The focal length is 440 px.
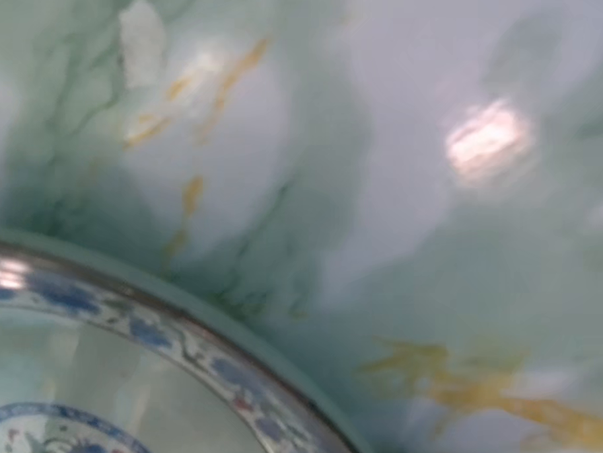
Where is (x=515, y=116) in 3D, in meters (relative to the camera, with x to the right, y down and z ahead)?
(0.027, -0.013, 0.066)

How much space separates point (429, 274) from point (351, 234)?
14mm

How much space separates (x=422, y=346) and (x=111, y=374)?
0.057 meters

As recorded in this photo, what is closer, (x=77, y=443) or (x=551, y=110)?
(x=551, y=110)

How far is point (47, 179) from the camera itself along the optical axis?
6.7 centimetres

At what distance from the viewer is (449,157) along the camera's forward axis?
68 millimetres

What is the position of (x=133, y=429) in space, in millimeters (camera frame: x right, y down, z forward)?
(-34, 39, 85)

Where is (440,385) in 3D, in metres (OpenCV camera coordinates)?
(0.024, 0.027, 0.087)

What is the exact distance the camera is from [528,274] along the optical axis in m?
0.078

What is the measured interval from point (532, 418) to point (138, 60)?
9.0cm

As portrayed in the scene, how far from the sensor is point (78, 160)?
0.216 ft

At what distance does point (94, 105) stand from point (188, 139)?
0.050ft

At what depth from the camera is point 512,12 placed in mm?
61

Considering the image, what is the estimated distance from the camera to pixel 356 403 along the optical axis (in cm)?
8.8

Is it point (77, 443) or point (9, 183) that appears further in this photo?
point (77, 443)

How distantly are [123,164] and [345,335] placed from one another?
4.7 cm

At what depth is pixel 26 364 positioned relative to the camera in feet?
0.252

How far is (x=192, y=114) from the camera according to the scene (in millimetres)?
64

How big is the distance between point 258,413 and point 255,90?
0.172 feet

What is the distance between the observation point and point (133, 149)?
0.065m
